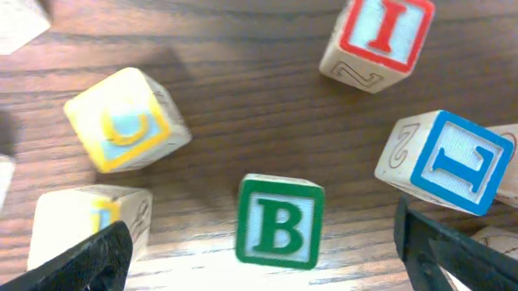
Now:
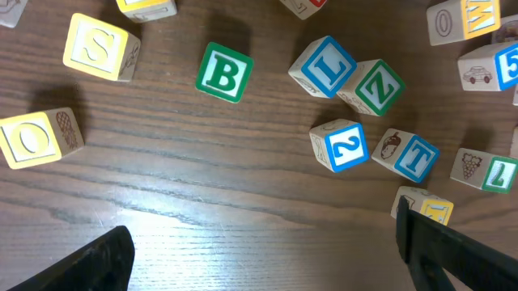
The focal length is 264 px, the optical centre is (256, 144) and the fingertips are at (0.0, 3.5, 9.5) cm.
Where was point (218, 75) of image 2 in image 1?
[269, 231]
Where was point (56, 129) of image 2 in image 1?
out of view
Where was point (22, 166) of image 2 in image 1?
out of view
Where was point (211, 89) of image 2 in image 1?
[264, 258]
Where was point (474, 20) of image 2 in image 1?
out of view
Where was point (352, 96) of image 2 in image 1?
[515, 195]
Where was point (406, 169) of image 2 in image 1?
out of view
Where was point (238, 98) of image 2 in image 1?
[313, 262]
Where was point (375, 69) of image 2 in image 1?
out of view
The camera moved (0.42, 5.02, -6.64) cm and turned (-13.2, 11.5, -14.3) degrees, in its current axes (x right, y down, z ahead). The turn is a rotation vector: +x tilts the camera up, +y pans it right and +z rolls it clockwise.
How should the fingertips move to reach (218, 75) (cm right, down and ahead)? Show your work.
In image 1: (269, 231)
Lens distortion: small
With the camera's turn undone = (269, 231) rotated by (13.2, -11.5, 14.3) degrees = (203, 163)
Shift in y = 163 - 75 = 88 px
Pixels from centre = 163 - 144 = 19 px
Depth = (focal length * move down - pixels from centre * move ahead) / shift = (264 * 5.02 - 19 * (-6.64)) / 88 = (1325.28 - (-126.16)) / 88 = 1451.44 / 88 = 16.5 cm
Right of the camera = (x - centre x) * depth / focal length = (218 - 256) * 16.5 / 264 = -2.4 cm
Down from the camera = (y - centre y) * depth / focal length = (75 - 144) * 16.5 / 264 = -4.3 cm
Offset = (right, down, depth) - fingertips = (-2.4, -4.3, 16.5) - (0.0, 3.5, 9.5) = (-2.4, -7.8, 7.0) cm
Would the fingertips close on that exact spot? no
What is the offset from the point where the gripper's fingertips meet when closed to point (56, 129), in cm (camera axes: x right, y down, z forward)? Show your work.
In image 1: out of view, so can't triangulate
Depth by eye: about 15.7 cm
Right of the camera: about -12.1 cm
Down from the camera: about -0.9 cm
Offset = (right, down, depth) - fingertips = (-12.1, -0.9, 15.7) - (0.0, 3.5, 9.5) = (-12.1, -4.4, 6.2) cm
Would the fingertips close on that exact spot? no
